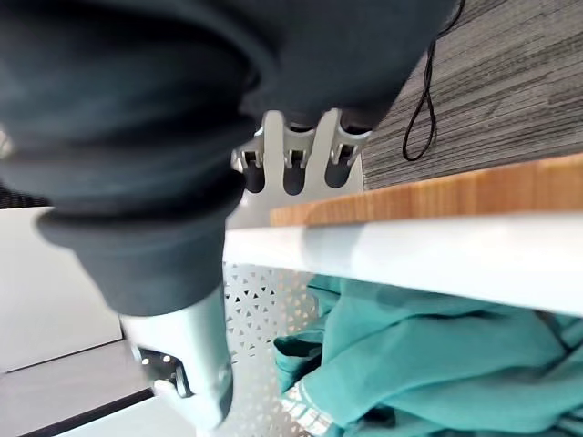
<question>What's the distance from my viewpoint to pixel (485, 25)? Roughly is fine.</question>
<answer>499 mm</answer>
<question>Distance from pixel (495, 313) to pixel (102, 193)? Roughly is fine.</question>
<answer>163 mm</answer>
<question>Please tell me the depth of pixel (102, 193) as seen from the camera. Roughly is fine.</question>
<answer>41 mm</answer>
